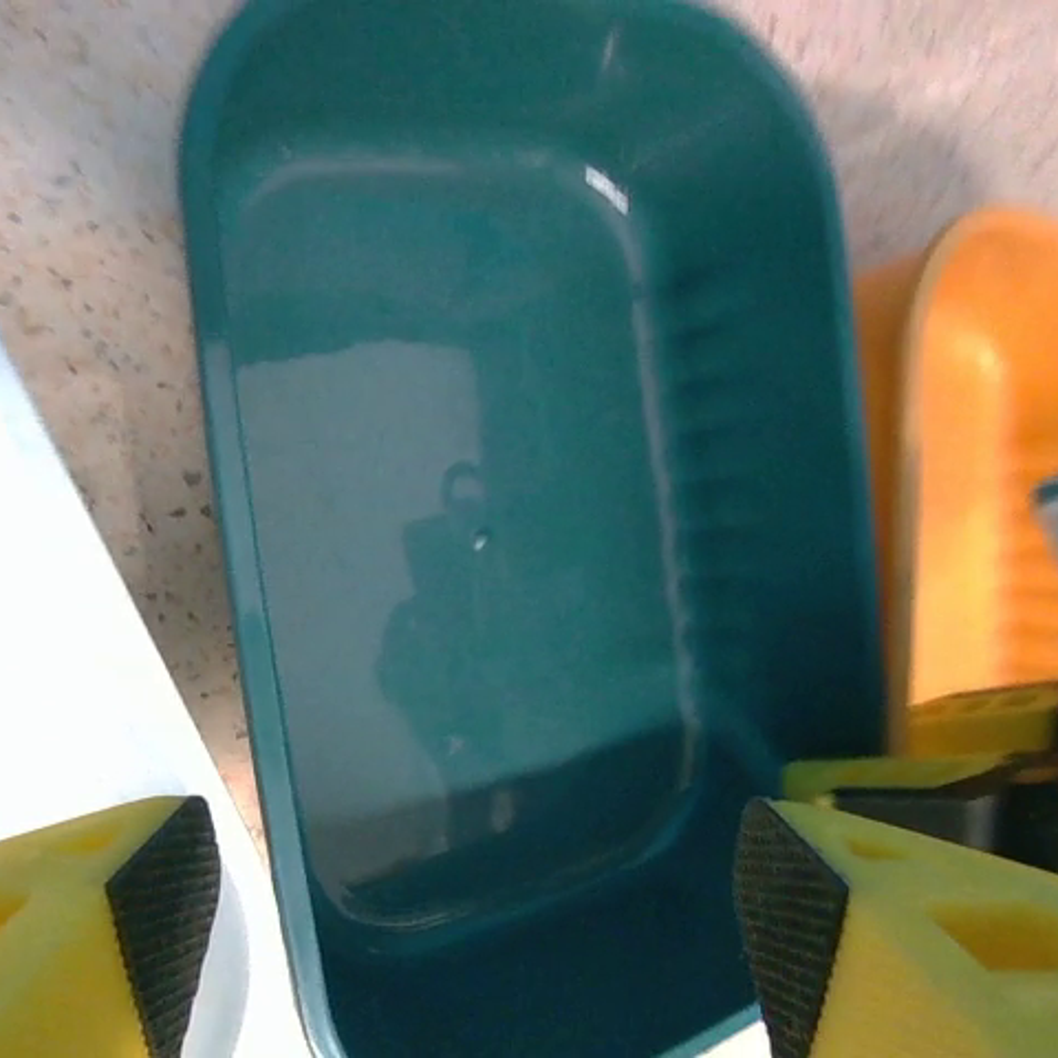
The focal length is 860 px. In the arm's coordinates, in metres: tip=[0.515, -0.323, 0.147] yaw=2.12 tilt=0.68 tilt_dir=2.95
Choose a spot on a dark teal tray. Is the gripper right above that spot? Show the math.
Dark teal tray: at (516, 243)
Going straight down, the gripper lands at: (291, 718)
Offset right in the picture ≈ 0.083 m
Offset up in the picture ≈ 0.120 m
Picture right, in the arm's axes = (cos(yaw), sin(yaw)) = (cos(2.12), sin(2.12)) = (-0.522, 0.853)
Picture up, in the arm's axes = (-sin(yaw), cos(yaw)) = (-0.853, -0.522)
Move = offset right × picture right + offset up × picture up = 0.083 × (-0.522, 0.853) + 0.120 × (-0.853, -0.522) = (-0.146, 0.008) m
Target = tip + move = (0.515, -0.323) + (-0.146, 0.008) = (0.369, -0.315) m
Length of the move = √((-0.146)² + 0.008²) = 0.146 m
Lined up (within 0.02 m)? 0.146 ≥ 0.02, so no
